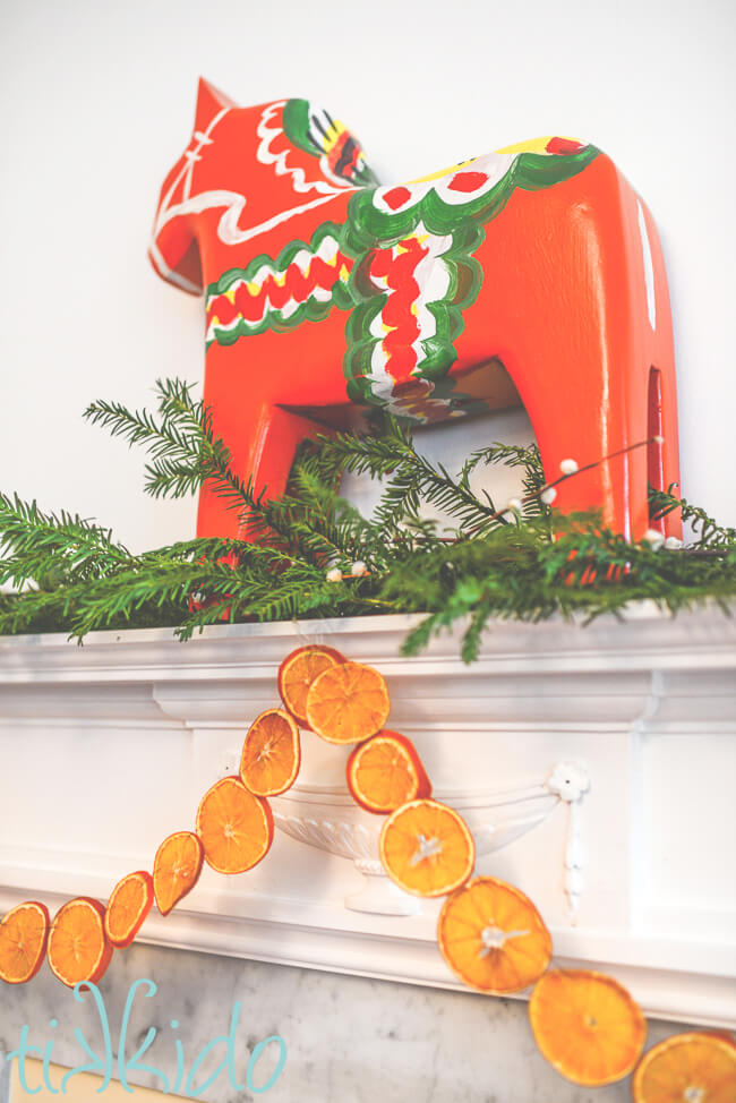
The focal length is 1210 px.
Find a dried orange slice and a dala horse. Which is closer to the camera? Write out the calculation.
Dried orange slice: at (493, 937), depth ~ 64.8 cm
Dala horse: at (421, 298), depth ~ 80.4 cm
Compare the depths: 64.8 < 80.4
Closer to the camera: dried orange slice
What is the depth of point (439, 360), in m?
0.795
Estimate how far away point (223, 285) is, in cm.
89.4
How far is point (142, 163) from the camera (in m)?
1.134
